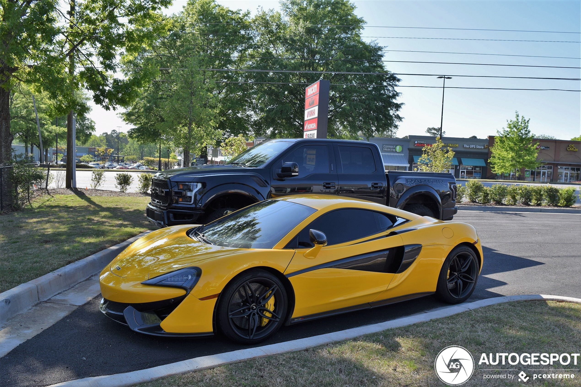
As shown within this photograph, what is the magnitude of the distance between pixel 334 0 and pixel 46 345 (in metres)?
35.6

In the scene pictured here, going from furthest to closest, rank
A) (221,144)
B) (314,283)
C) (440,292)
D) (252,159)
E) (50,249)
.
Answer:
(221,144) > (252,159) > (50,249) > (440,292) > (314,283)

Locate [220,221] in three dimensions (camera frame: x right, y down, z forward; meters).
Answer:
(-0.85, 0.34, 5.03)

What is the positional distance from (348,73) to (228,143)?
11.7 meters

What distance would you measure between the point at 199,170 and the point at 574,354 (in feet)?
17.9

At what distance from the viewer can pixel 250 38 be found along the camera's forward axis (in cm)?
3438

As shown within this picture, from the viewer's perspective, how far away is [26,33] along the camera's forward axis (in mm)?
10922

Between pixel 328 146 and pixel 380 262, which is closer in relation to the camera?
pixel 380 262

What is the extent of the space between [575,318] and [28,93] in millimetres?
49970

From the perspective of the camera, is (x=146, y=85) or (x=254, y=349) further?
(x=146, y=85)

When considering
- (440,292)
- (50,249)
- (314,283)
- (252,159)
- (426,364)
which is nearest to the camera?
(426,364)

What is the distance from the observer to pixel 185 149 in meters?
19.3

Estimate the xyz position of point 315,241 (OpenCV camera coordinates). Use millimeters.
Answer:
(238, 449, 3910)

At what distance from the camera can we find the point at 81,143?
6606 cm

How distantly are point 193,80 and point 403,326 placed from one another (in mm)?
16720

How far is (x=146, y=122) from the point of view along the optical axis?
114 ft

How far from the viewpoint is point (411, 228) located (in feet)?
15.6

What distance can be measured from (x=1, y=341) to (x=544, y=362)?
460 centimetres

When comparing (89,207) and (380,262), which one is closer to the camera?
(380,262)

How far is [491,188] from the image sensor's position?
20312mm

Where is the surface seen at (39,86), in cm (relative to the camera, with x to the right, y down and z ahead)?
(-715, -306, 1180)

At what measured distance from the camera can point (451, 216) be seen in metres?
8.39

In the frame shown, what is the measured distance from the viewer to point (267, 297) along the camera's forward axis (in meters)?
3.77
